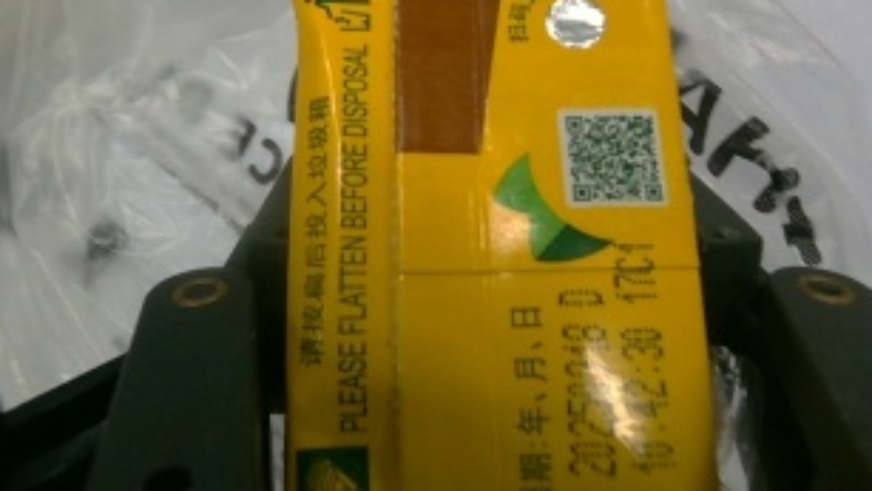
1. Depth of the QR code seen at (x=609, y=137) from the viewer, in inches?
2.9 in
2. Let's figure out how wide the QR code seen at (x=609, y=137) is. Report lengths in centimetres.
1.1 cm
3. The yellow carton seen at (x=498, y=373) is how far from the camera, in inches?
2.7 in
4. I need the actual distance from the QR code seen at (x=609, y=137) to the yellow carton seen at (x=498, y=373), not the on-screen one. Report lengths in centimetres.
3.1 cm
